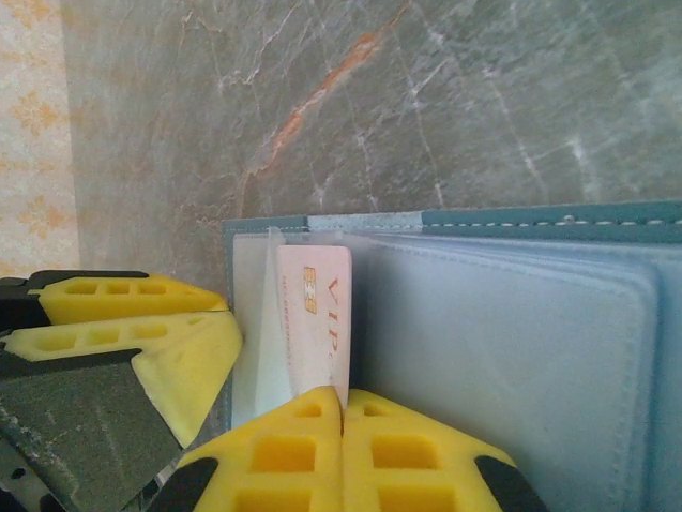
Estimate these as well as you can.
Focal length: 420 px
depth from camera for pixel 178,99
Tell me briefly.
Roughly 20.3cm from the viewpoint.

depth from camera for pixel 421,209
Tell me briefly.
Roughly 8.8cm from the viewpoint.

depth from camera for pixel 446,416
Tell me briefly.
Roughly 8.1cm from the viewpoint.

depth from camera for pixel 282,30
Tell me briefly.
Roughly 12.5cm from the viewpoint.

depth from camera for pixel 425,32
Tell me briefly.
Roughly 8.3cm from the viewpoint.

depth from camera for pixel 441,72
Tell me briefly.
Roughly 8.1cm from the viewpoint.

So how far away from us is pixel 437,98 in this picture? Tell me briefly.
Close to 8.3cm.

